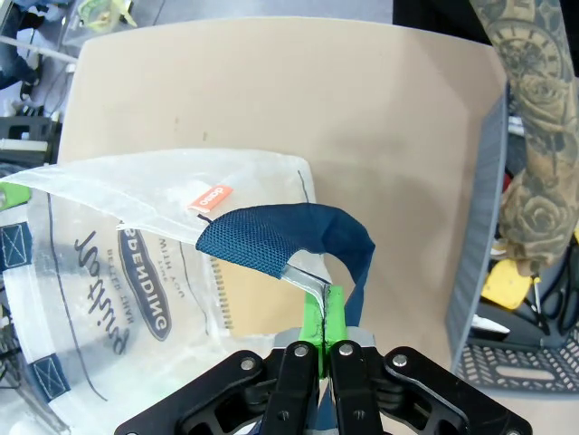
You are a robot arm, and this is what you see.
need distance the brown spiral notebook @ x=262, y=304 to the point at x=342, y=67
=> roughly 24.6 centimetres
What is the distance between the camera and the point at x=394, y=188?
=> roughly 28.5 centimetres
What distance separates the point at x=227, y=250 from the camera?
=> roughly 13.9 centimetres
